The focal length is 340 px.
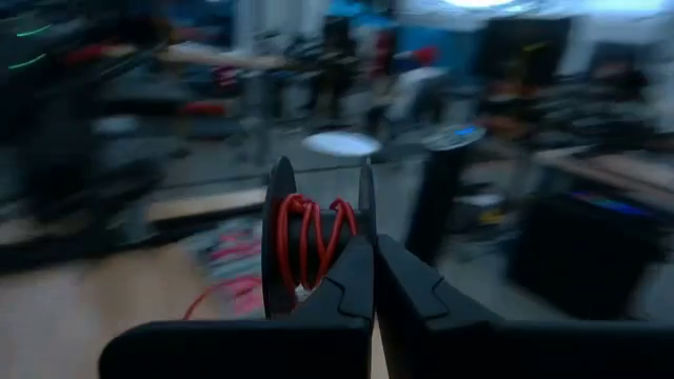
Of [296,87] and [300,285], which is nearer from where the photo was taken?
[300,285]

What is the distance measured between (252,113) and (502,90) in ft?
6.98

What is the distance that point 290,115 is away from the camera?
4.36m

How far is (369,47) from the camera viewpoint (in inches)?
164.46

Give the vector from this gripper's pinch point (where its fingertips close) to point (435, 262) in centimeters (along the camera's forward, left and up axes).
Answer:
(102.9, -30.7, -21.9)

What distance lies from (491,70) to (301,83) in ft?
7.94

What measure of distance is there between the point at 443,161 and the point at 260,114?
227.8 cm

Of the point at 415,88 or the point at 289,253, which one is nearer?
the point at 289,253

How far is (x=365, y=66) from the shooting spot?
4.22m

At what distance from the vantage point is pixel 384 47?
417.7 centimetres

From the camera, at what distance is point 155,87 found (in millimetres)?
1013

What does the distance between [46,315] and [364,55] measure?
4.20 metres

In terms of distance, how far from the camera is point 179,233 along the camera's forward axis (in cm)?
68.6

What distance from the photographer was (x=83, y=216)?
23.58 inches

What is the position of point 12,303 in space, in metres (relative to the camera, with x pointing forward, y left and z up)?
(0.492, 0.475, -0.163)

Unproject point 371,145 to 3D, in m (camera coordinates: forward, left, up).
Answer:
(2.090, -0.190, 0.277)

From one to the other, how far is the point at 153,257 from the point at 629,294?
200.0 centimetres

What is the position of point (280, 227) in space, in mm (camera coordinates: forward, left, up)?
(119, 21, -13)

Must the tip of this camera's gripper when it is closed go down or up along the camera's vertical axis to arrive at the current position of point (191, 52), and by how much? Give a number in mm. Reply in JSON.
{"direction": "up", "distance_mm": 985}

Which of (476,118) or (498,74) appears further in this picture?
(476,118)

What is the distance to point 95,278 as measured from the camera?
1.833ft

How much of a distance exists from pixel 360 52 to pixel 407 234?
11.683 ft

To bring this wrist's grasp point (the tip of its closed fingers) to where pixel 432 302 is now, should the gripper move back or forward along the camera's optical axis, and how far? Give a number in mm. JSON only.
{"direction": "back", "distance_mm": 46}

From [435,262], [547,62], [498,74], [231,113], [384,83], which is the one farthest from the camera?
[384,83]

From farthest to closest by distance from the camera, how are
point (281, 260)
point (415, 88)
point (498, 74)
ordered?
point (415, 88), point (498, 74), point (281, 260)

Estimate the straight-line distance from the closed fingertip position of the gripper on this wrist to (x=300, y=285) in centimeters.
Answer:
3.8

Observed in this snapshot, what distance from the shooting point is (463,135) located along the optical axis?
100.2cm
